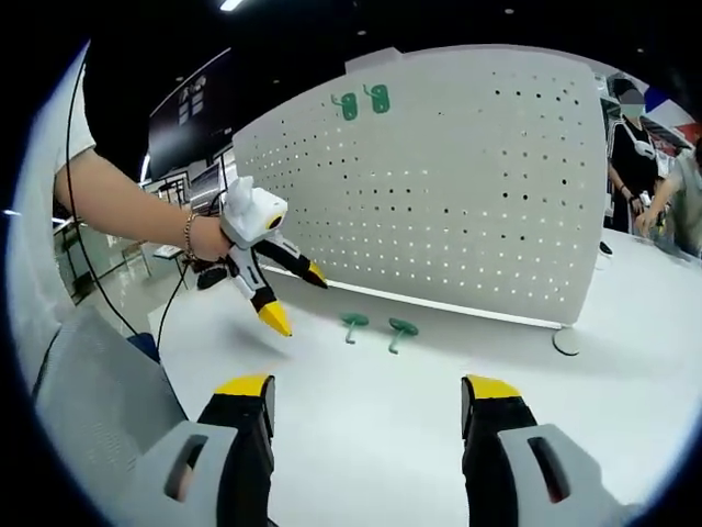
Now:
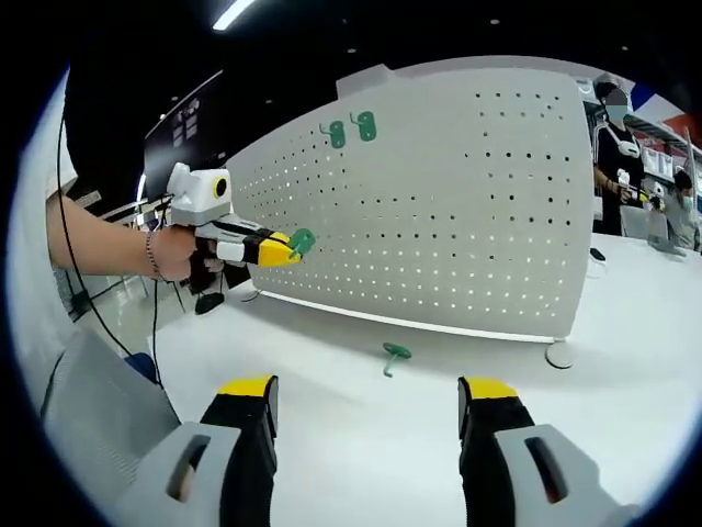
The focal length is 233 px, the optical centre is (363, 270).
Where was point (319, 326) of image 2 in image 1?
[324, 301]
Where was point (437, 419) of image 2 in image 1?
[442, 399]
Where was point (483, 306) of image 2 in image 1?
[492, 286]
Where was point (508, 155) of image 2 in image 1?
[523, 134]
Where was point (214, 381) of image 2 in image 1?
[215, 356]
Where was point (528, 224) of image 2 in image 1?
[540, 204]
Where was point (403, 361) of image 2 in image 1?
[409, 338]
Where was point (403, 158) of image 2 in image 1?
[416, 131]
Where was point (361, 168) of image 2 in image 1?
[372, 140]
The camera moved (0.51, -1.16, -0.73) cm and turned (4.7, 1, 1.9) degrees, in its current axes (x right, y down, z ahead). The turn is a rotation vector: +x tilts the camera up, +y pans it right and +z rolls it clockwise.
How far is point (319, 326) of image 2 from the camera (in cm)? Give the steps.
Match in image 1: (324, 301)
Lens distortion: small
With the camera's turn undone = (324, 301) rotated by (-4.7, -1, -1.9) degrees = (321, 322)
Disparity in y = 322 - 326 = -4 px, too small to triangulate
Depth by eye ≈ 41.3 cm
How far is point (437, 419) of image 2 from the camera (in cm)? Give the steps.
Match in image 1: (442, 399)
Lens distortion: too large to triangulate
Depth by eye ≈ 20.2 cm
